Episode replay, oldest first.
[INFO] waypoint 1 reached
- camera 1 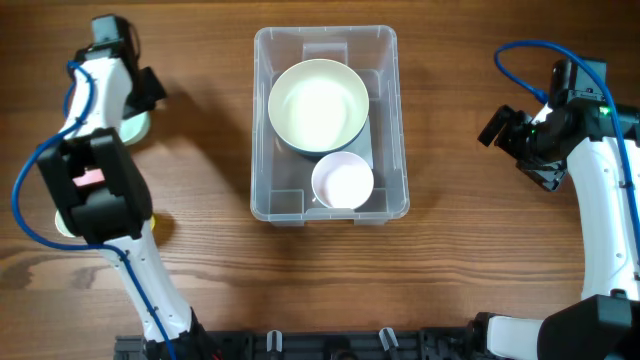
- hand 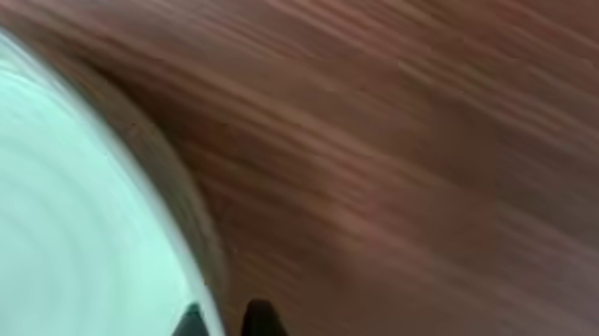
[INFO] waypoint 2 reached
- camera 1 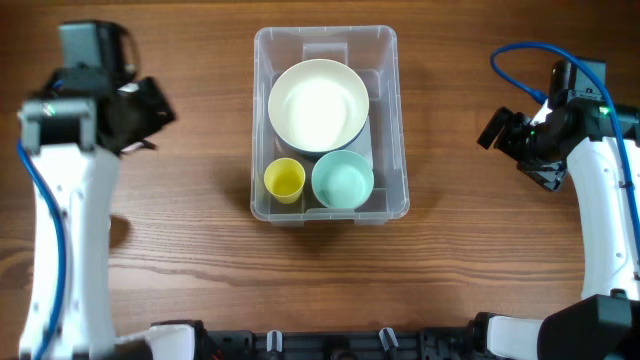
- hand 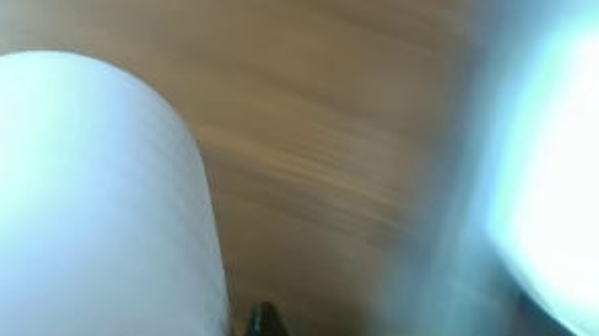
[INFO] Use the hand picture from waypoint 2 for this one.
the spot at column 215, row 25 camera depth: 36.2 cm.
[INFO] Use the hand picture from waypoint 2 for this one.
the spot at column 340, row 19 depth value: 37.8 cm.
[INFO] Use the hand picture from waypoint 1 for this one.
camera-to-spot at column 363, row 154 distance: 13.0 cm.
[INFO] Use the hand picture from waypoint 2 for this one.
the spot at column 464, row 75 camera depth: 39.4 cm.
